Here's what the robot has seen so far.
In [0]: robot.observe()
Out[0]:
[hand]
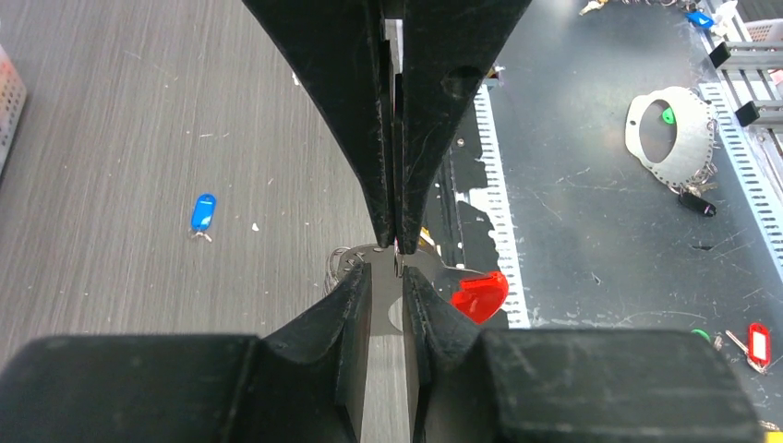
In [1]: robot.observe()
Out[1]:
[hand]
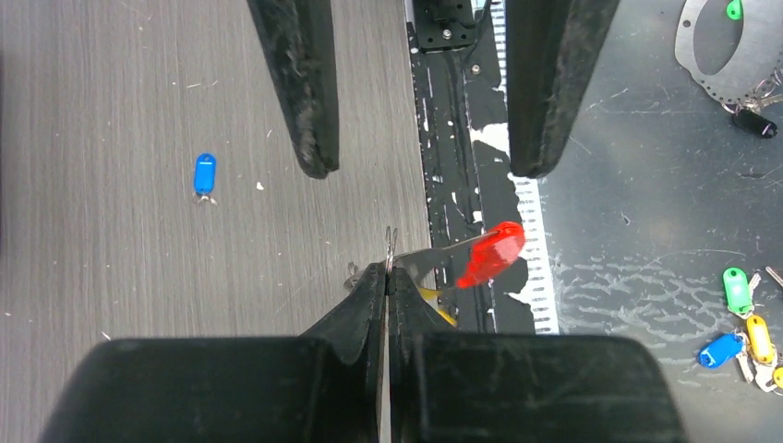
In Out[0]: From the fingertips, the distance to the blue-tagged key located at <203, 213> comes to 40.8 centimetres.
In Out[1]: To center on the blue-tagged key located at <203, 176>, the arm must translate left.
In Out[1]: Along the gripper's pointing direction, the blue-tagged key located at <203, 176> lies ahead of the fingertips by 25.9 centimetres.
